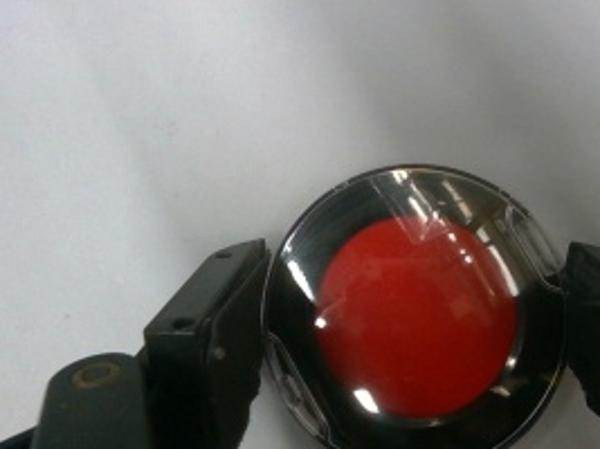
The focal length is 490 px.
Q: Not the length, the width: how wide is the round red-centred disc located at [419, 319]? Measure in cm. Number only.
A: 3.2
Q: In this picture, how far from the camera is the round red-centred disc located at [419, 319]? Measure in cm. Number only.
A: 8.3
